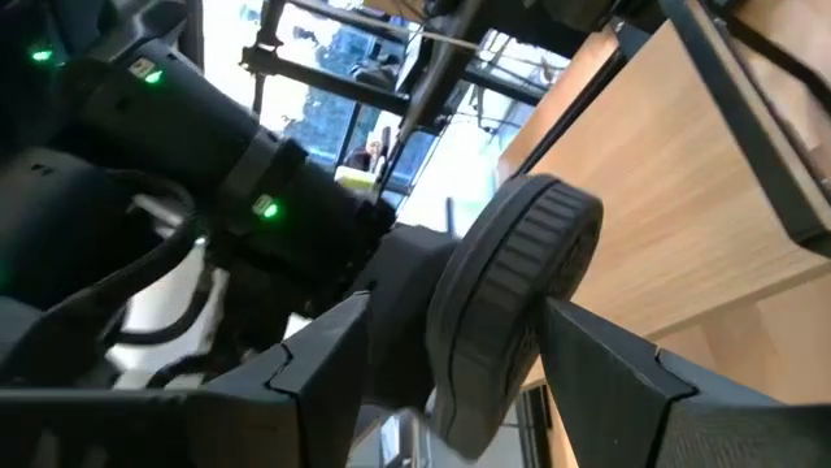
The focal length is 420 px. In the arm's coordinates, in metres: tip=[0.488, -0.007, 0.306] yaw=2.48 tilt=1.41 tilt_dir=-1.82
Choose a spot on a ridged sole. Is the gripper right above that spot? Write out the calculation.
Ridged sole: at (521, 281)
Where the gripper would land: (506, 323)
Gap right in the picture ≈ 0.009 m
Gap up in the picture ≈ 0.007 m
Picture right, in the arm's axes = (cos(yaw), sin(yaw)) = (cos(2.48), sin(2.48)) = (-0.789, 0.614)
Picture up, in the arm's axes = (-sin(yaw), cos(yaw)) = (-0.614, -0.789)
Move = gap right × picture right + gap up × picture up = 0.009 × (-0.789, 0.614) + 0.007 × (-0.614, -0.789) = (-0.011, 0.000) m
Target = tip + move = (0.488, -0.007) + (-0.011, 0.000) = (0.477, -0.007) m
Length of the move = √((-0.011)² + 0.000²) = 0.011 m
Lined up (within 0.02 m)? 0.011 < 0.02, so yes
